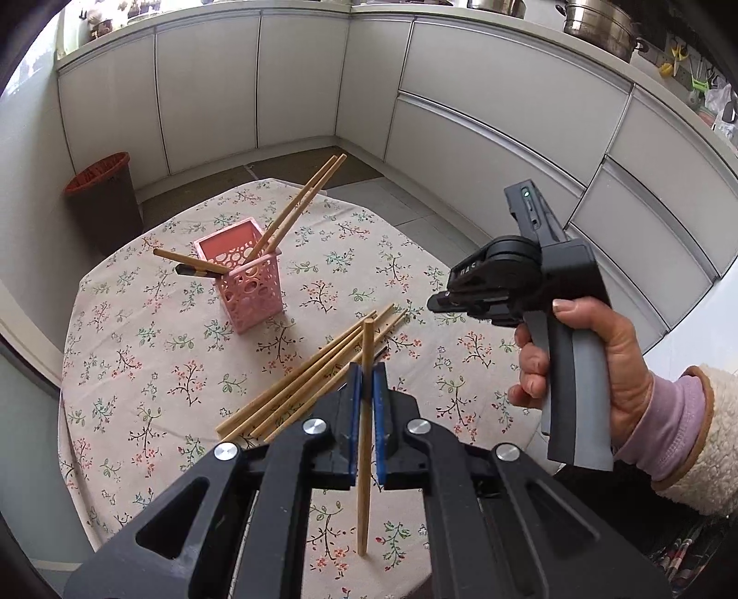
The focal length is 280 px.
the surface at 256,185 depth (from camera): 50.0 centimetres
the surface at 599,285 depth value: 12.8 centimetres
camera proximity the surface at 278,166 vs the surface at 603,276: The surface at 603,276
